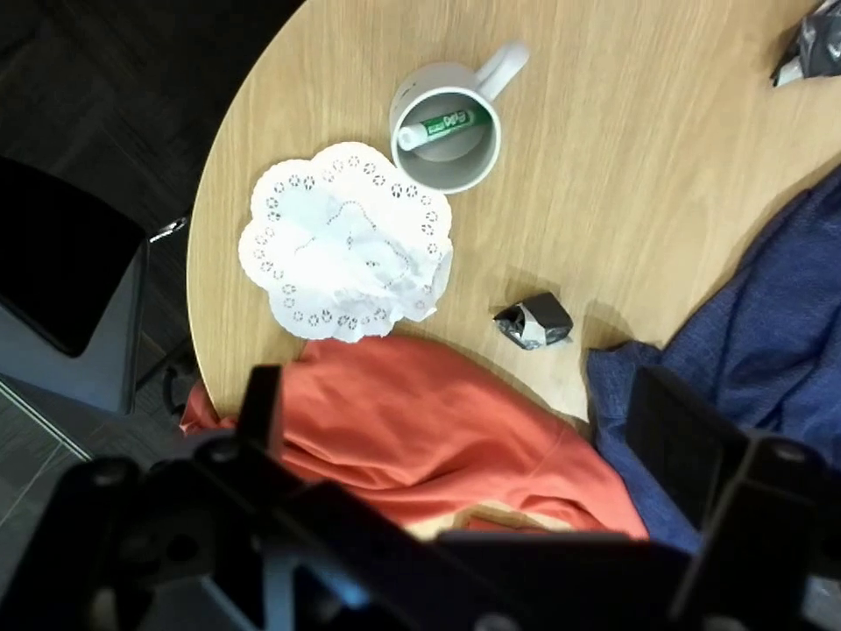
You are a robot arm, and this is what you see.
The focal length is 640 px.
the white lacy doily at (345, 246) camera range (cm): 66.9
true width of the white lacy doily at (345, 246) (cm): 22.2
